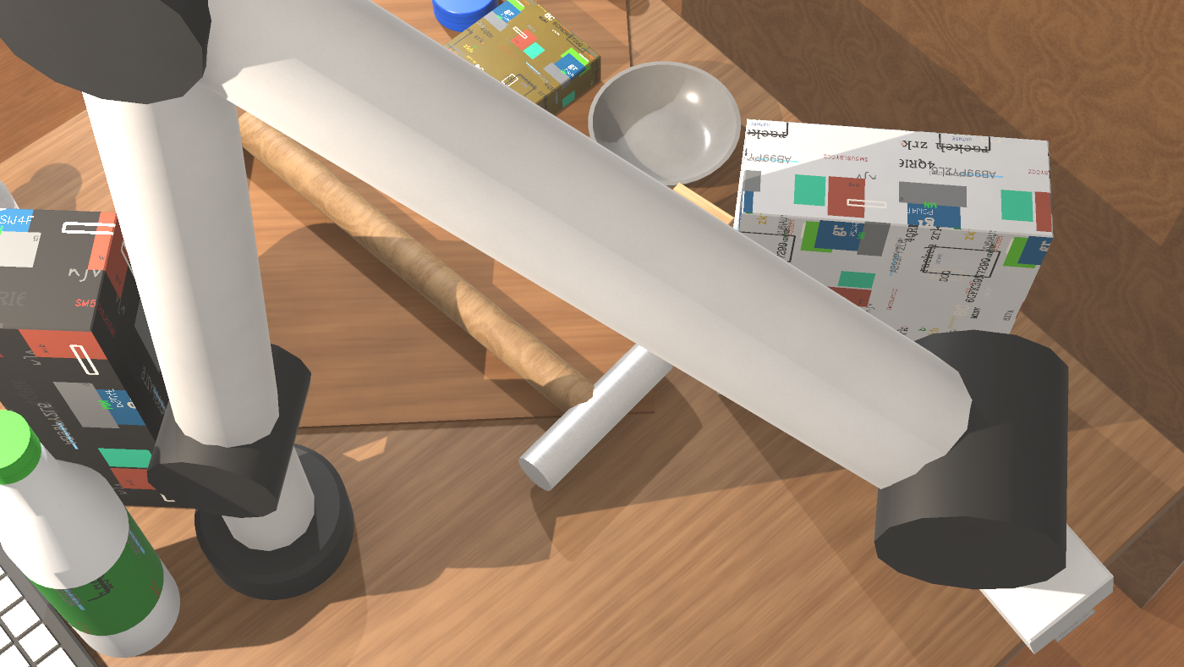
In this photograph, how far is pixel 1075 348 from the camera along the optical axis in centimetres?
142.8

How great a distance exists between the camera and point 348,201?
3.404 ft

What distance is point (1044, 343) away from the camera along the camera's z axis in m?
1.016

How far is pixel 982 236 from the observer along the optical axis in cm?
81.7

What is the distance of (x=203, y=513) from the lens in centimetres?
92.7

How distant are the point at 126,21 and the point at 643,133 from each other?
2.075 feet

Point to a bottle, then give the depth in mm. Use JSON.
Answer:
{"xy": [81, 547], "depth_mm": 798}

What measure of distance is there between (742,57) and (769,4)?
0.340 feet

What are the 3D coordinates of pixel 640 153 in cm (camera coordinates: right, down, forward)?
(3.3, -12.1, 108.0)

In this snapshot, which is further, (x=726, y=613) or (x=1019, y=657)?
(x=1019, y=657)

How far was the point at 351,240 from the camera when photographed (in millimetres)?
1053

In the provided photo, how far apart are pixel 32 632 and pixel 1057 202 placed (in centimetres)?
85.6

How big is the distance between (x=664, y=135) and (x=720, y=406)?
20.4 cm

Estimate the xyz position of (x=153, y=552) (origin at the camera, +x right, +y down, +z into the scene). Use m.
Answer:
(-0.243, 0.121, 0.890)

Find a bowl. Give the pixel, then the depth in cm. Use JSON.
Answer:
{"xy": [666, 120], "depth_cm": 109.3}

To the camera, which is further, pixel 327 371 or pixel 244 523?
pixel 327 371

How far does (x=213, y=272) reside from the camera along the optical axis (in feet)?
2.119

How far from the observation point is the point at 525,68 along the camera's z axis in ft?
3.564

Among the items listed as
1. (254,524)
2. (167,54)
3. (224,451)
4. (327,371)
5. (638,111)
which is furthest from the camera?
(638,111)
